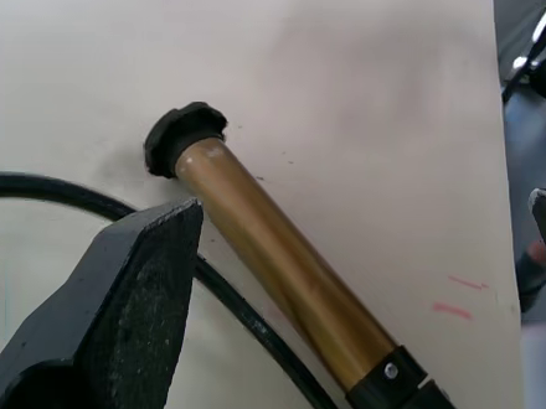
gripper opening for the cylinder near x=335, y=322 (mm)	27
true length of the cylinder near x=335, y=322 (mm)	131
